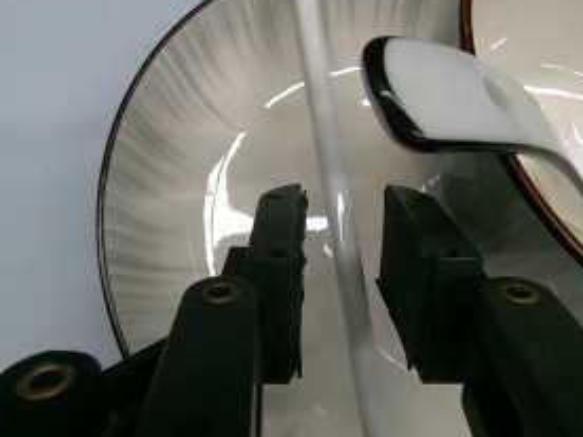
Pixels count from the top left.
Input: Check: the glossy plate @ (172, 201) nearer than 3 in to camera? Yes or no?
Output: No.
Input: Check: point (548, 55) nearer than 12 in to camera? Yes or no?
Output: Yes.
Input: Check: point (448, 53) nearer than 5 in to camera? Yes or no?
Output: Yes.
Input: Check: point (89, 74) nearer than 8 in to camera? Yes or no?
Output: Yes.
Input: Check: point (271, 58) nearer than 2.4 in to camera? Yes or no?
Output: No.
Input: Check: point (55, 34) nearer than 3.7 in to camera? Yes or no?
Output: No.
